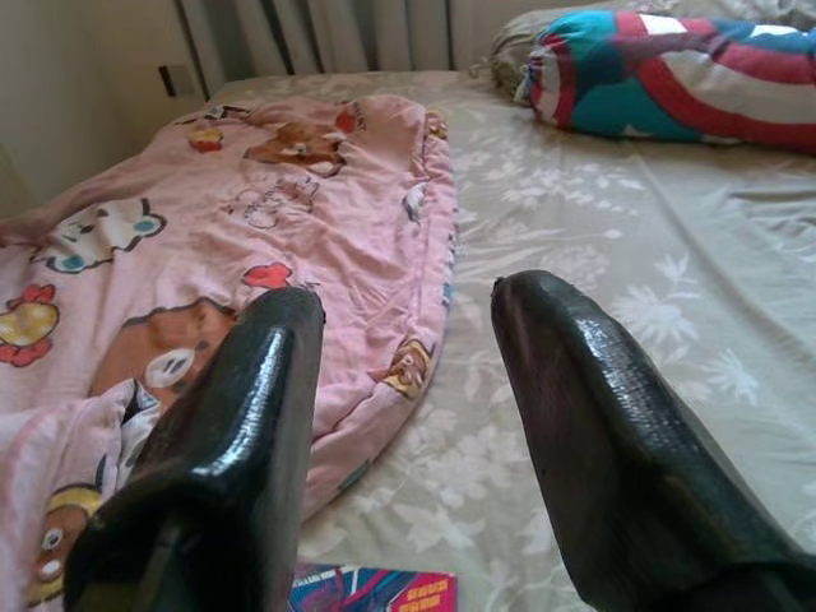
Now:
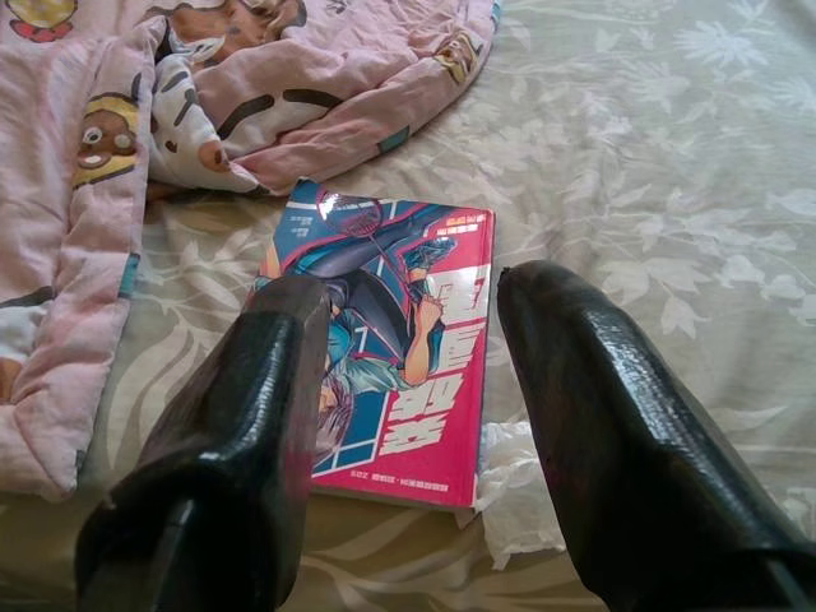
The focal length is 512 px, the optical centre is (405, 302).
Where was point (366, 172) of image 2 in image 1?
[328, 516]
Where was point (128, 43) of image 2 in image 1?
[95, 421]
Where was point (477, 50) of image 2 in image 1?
[430, 352]
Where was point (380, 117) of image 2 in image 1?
[338, 461]
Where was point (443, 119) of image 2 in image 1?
[401, 436]
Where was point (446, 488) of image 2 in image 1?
out of view
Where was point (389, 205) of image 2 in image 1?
[350, 575]
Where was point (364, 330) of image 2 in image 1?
out of view
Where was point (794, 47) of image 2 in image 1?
[718, 315]
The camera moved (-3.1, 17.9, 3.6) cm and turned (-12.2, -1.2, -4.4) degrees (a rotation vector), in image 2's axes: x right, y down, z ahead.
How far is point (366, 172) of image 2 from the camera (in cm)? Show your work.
Same point in image 1: (328, 516)
Lens distortion: small
With the camera's turn undone = (328, 516) rotated by (12.2, 1.2, 4.4) degrees = (332, 391)
Disparity in y = 391 − 172 = 219 px
Pixels from centre = 391 − 302 = 89 px
Depth = (focal length × move down − pixels from centre × move ahead) ÷ disparity = (512 × 17.9 − 89 × 3.6) ÷ 219 = (9164.8 − 320.4) ÷ 219 = 8844.4 ÷ 219 = 40.4 cm
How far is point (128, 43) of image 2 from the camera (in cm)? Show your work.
Same point in image 1: (95, 421)
Lens distortion: small
With the camera's turn undone = (95, 421) rotated by (12.2, 1.2, 4.4) degrees = (112, 287)
Disparity in y = 287 − 43 = 244 px
Pixels from centre = 287 − 302 = -15 px
Depth = (focal length × move down − pixels from centre × move ahead) ÷ disparity = (512 × 17.9 − (-15) × 3.6) ÷ 244 = (9164.8 − (-54)) ÷ 244 = 9218.8 ÷ 244 = 37.8 cm
